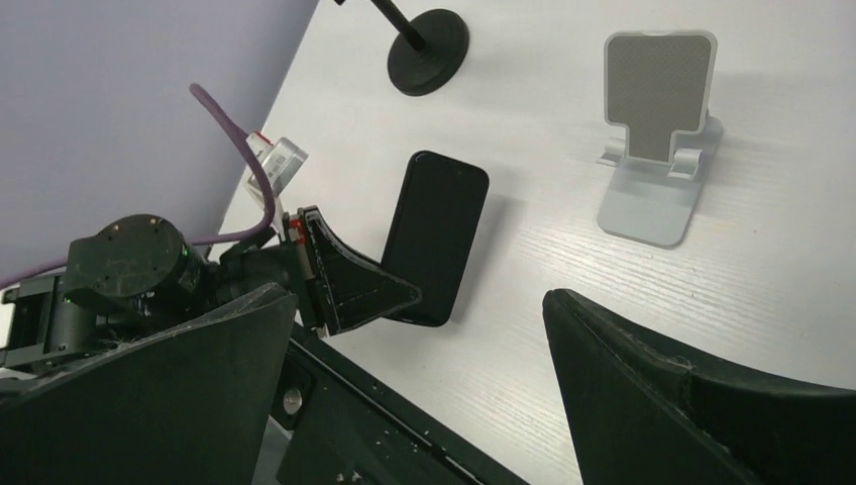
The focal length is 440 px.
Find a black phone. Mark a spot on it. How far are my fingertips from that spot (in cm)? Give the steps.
Where the fingertips would meet: pixel (417, 294), depth ≈ 14.9 cm
Black phone: pixel (444, 187), depth ≈ 38.4 cm
Ahead = object depth - fingertip depth = 38.4 - 14.9 = 23.5 cm
Right of the fingertips ≈ 2.0 cm
Down from the fingertips ≈ -6.5 cm
Straight-line distance = sqrt(ahead^2 + right^2 + down^2) = sqrt(23.5^2 + 2.0^2 + (-6.5)^2) = 24.5 cm
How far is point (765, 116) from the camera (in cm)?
32.5
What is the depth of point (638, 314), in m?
0.339
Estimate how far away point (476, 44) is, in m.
0.501
